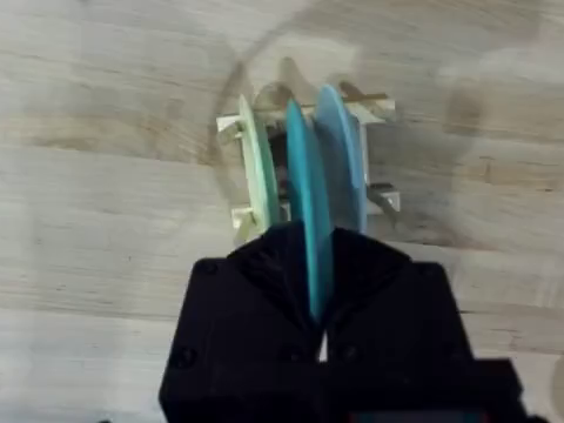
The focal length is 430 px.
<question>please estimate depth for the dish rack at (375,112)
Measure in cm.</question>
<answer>30.0 centimeters</answer>
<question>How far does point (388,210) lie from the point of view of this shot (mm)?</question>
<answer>324 millimeters</answer>
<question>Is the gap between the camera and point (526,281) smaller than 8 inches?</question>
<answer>Nope</answer>
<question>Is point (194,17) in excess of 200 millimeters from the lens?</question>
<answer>Yep</answer>
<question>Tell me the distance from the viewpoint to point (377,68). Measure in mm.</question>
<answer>303 millimeters</answer>
